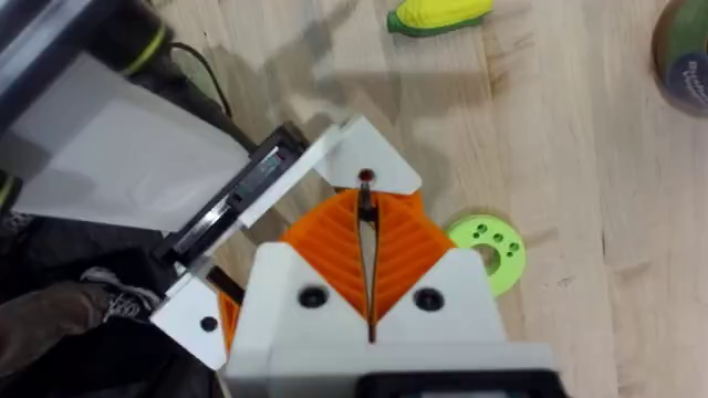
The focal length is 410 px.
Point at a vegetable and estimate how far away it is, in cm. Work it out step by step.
Pixel: (437, 17)
Edges: (387, 18), (481, 18)
Size in pixels = 481 − 387 = 94 px
Actual size ≈ 8.3 cm
Distance from the camera = focal length × actual size ÷ size in pixels = 410 × 8.3 ÷ 94 = 36.2 cm
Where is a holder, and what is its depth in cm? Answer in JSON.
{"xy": [508, 259], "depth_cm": 40.5}
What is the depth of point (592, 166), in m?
0.399
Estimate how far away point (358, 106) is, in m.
0.389
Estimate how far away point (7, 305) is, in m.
1.127
